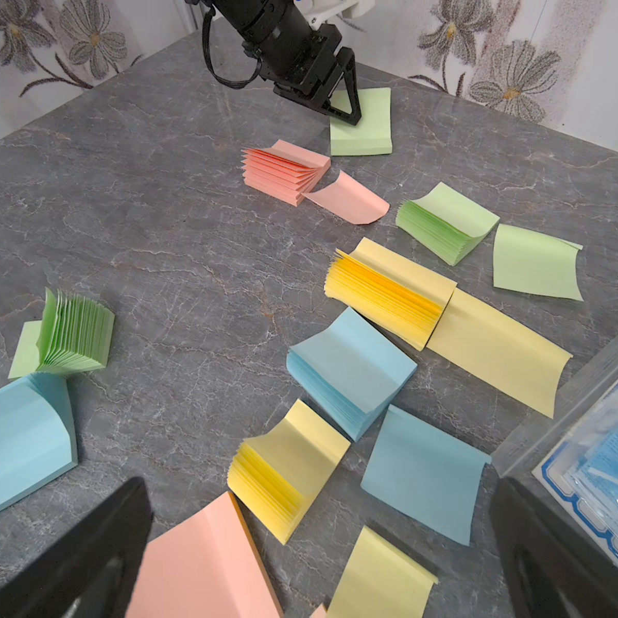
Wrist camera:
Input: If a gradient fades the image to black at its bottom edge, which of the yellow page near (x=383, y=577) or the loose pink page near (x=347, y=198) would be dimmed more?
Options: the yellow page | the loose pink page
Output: the yellow page
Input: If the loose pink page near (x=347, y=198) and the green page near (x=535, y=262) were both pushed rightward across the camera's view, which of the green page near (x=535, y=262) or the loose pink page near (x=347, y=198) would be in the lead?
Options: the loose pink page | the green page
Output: the green page
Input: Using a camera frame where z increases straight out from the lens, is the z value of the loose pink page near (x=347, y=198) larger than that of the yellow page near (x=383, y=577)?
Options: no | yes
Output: yes
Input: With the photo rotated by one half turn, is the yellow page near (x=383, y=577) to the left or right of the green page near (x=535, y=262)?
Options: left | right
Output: right
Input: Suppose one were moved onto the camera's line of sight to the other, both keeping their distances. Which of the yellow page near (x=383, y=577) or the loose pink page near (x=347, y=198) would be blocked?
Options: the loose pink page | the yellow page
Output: the loose pink page
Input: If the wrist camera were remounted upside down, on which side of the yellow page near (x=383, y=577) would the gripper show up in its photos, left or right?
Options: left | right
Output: right
